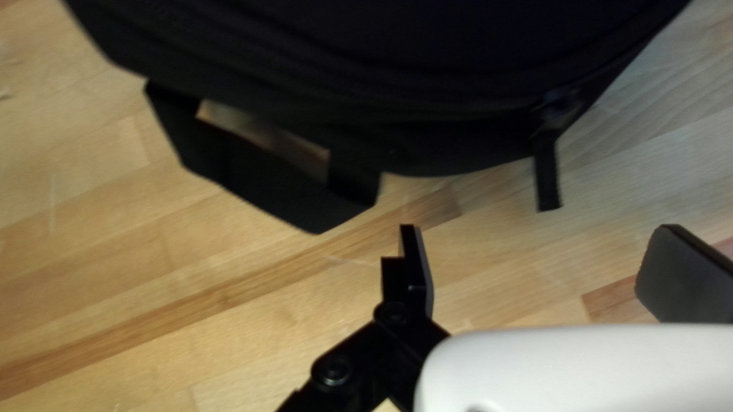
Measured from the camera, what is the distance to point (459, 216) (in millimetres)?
197

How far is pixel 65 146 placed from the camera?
212 mm

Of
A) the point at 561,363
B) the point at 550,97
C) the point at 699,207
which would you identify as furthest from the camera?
the point at 699,207

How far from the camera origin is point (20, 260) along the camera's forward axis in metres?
0.21

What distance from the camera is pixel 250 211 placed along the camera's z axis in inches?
8.04

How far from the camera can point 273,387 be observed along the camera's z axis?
0.655 ft

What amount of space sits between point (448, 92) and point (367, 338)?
0.251ft

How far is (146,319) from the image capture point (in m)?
0.20

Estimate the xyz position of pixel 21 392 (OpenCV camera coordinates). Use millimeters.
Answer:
(-176, 91, 208)

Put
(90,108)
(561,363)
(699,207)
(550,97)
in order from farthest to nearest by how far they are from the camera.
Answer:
(90,108), (699,207), (550,97), (561,363)

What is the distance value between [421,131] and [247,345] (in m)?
0.14

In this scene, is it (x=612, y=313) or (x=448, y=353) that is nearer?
(x=448, y=353)

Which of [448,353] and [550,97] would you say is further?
[550,97]

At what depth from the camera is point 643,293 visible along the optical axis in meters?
0.15

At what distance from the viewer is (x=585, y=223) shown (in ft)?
0.63

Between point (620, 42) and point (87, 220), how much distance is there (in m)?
0.25

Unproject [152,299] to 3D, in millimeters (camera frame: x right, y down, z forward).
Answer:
(-107, 42, 206)

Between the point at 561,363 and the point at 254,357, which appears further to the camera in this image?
the point at 254,357

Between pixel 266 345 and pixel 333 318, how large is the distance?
3.6 cm

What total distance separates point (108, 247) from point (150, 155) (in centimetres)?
5.2

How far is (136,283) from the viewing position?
0.21m

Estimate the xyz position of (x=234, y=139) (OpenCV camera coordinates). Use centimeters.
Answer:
(-5.9, -3.5, 18.3)

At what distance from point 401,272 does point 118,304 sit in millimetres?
160
